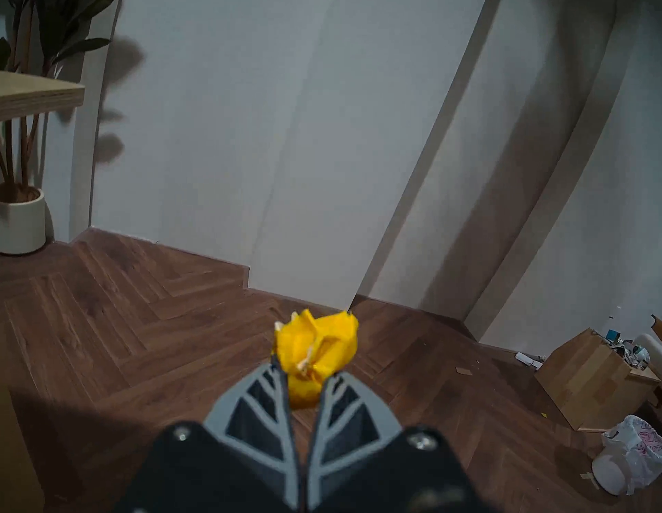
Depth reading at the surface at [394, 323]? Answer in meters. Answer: about 1.66 m
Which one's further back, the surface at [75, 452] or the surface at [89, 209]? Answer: the surface at [89, 209]
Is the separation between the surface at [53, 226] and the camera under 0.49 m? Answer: no
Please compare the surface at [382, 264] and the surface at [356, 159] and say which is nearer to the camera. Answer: the surface at [356, 159]
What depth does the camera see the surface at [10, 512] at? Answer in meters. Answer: about 0.33 m
